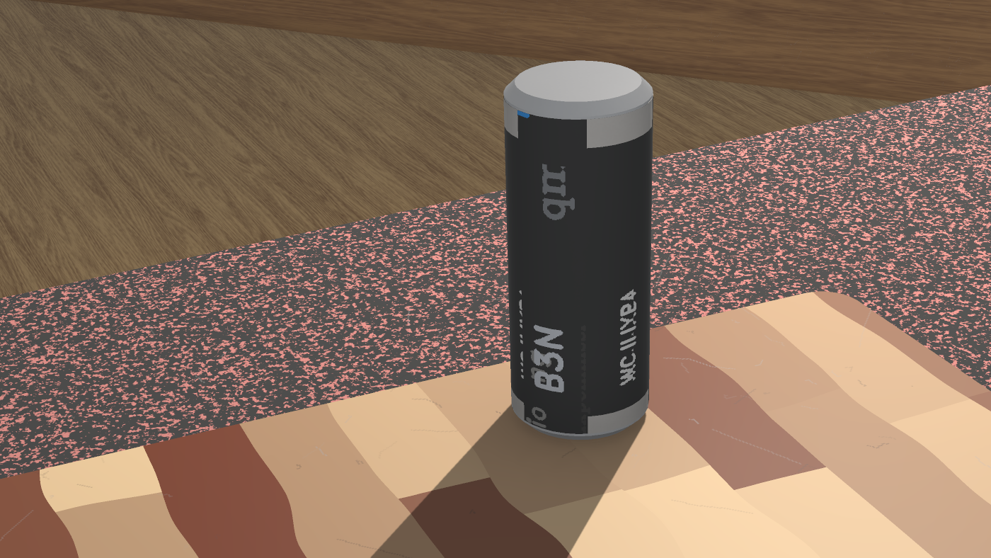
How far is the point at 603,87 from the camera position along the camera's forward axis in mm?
590

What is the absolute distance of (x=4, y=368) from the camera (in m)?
0.704

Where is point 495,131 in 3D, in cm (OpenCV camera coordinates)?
(-0.1, -31.8, 363.5)

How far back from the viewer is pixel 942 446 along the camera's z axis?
0.624 metres

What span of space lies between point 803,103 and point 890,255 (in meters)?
3.029

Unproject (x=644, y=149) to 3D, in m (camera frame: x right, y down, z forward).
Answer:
(0.052, -0.046, 0.594)

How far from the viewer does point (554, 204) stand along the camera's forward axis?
0.591 metres

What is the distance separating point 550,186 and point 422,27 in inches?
143.19

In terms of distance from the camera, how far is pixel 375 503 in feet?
1.966

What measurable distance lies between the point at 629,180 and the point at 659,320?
148 millimetres

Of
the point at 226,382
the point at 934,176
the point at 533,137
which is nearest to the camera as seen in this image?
the point at 533,137

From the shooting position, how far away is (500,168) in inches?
135.31

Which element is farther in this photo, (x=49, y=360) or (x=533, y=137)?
(x=49, y=360)

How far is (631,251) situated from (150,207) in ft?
9.166

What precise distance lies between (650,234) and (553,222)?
0.042 m

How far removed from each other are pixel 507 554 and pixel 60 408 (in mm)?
209

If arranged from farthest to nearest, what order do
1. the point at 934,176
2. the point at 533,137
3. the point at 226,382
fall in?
the point at 934,176 → the point at 226,382 → the point at 533,137

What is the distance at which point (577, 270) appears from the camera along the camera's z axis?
0.600 metres

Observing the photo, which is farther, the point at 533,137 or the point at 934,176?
the point at 934,176

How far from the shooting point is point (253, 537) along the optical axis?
582mm

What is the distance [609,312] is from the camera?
0.609m

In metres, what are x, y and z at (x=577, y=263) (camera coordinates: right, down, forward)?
(0.029, -0.006, 0.599)

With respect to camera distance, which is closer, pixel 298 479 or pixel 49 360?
pixel 298 479
